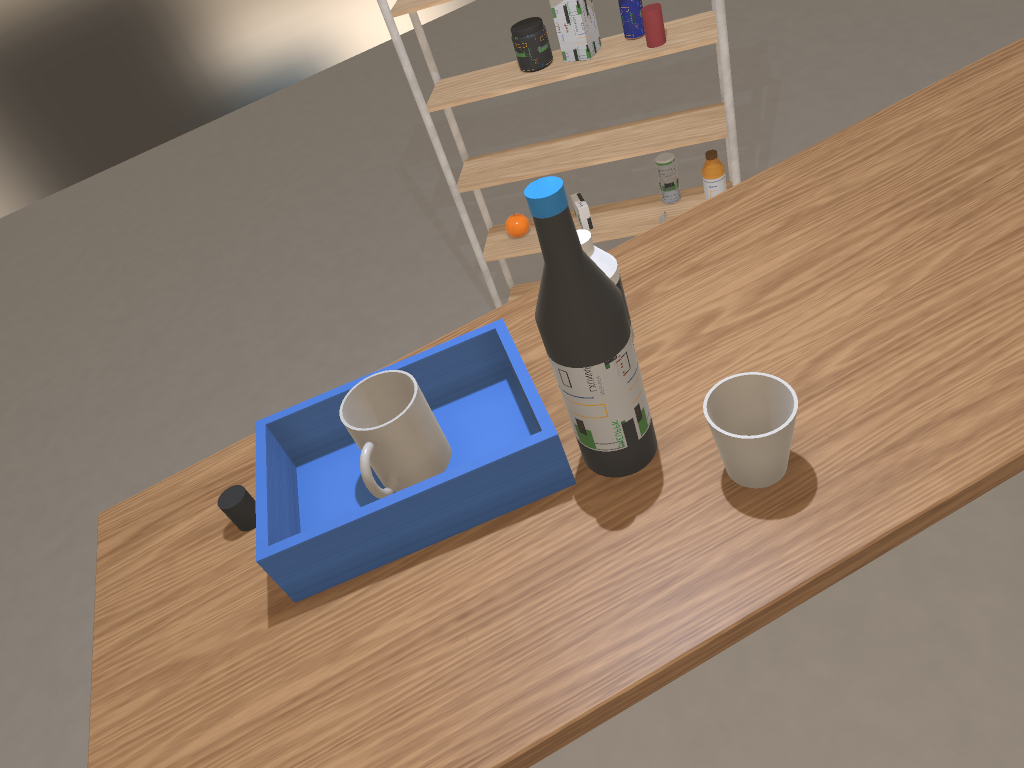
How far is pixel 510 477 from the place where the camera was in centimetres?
70.0

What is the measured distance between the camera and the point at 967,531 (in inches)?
55.71

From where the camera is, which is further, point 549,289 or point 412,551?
point 412,551

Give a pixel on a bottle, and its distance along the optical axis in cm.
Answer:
[589,343], 60.5 cm

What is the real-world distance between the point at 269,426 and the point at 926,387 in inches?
26.43

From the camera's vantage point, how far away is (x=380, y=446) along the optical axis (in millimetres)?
734

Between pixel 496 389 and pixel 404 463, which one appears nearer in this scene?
pixel 404 463

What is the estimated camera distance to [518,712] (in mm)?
585

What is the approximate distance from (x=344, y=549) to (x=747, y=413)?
39.7 centimetres

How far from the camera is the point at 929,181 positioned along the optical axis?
90.7 cm

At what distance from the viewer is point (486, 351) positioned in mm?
840

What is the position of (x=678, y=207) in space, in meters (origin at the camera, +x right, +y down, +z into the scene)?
(0.460, -0.488, 2.047)

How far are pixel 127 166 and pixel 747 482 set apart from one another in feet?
15.84

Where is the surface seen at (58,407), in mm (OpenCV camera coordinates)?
(-1663, 86, 2715)

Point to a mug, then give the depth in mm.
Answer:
(398,440), 733 mm

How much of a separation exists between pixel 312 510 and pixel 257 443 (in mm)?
94

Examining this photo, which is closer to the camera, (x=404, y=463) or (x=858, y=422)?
(x=858, y=422)

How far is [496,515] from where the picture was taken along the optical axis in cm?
72.8

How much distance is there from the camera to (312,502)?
81.5 centimetres
